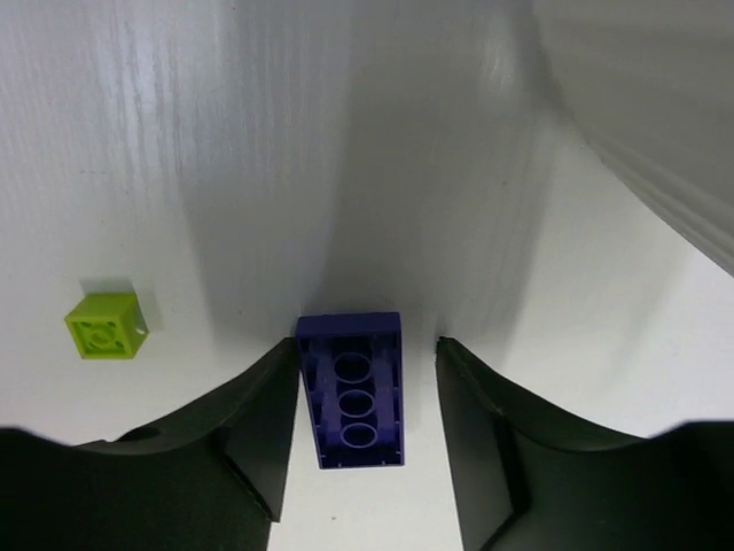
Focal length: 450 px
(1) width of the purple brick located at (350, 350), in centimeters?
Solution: about 3 cm
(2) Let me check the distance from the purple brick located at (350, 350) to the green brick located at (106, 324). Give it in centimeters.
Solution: about 7 cm
